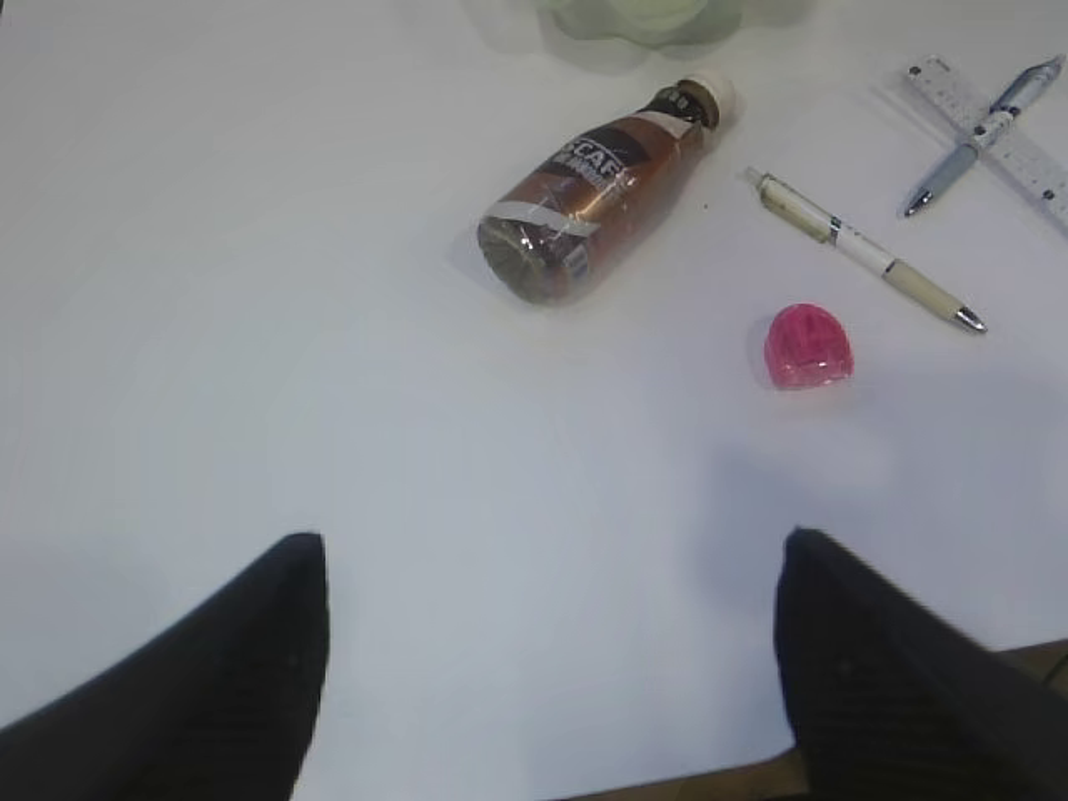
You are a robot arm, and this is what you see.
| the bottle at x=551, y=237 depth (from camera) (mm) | 395 |
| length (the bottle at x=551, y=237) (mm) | 169 |
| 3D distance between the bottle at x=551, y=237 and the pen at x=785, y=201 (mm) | 142 |
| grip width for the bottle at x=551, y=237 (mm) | 63 |
